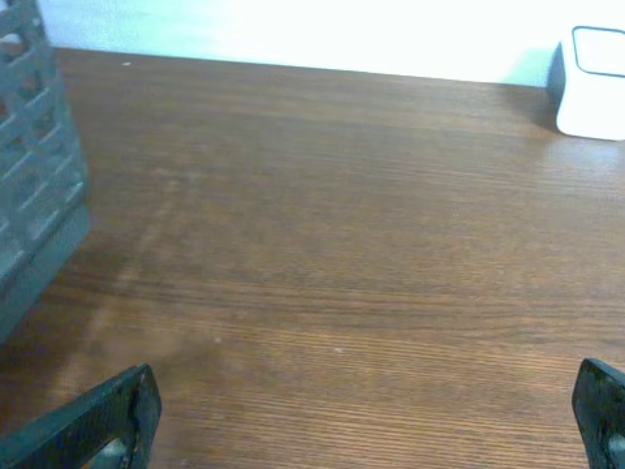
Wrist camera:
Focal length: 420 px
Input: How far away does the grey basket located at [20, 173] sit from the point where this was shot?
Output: 0.240 m
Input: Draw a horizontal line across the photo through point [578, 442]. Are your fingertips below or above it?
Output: Above
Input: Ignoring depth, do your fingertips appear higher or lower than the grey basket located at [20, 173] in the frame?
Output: Lower
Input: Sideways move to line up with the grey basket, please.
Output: Left by 0.201 m
